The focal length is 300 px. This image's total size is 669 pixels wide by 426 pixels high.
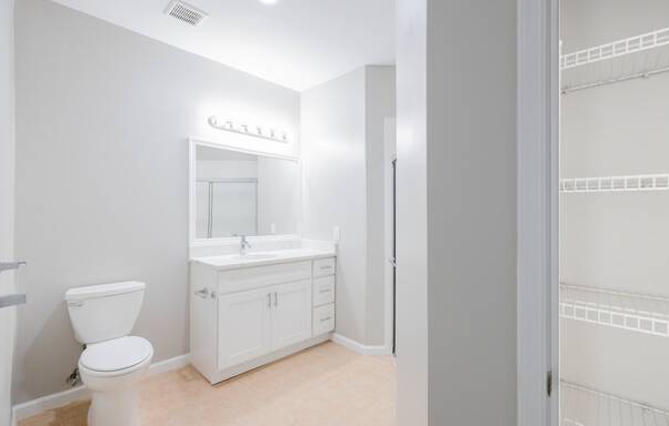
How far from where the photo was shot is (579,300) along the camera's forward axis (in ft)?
3.73

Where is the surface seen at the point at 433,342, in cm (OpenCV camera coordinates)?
(30, 39, 91)

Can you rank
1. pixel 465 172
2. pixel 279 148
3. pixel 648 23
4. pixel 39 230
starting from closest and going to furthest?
pixel 465 172 < pixel 648 23 < pixel 39 230 < pixel 279 148

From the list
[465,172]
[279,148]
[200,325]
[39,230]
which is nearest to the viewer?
[465,172]

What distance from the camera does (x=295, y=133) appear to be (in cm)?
347

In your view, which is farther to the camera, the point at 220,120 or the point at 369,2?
the point at 220,120

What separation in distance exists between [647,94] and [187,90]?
2.93 metres

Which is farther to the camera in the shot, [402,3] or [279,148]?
[279,148]

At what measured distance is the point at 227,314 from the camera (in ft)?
7.56

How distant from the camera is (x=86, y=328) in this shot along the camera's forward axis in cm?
193

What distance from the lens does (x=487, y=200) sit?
82cm

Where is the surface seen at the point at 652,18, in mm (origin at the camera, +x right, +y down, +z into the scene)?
(1071, -657, 1019)

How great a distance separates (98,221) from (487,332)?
254cm

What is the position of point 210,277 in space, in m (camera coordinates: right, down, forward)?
(-0.96, 0.50, 2.34)

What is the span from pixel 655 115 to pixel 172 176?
290 centimetres

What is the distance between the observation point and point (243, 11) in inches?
83.5

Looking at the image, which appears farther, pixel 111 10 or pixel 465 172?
pixel 111 10

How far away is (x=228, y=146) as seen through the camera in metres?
2.89

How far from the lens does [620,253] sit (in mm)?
1071

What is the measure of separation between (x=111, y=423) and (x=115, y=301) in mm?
713

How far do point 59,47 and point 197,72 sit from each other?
92cm

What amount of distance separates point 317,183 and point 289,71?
116cm

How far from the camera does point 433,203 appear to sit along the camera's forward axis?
0.92 meters
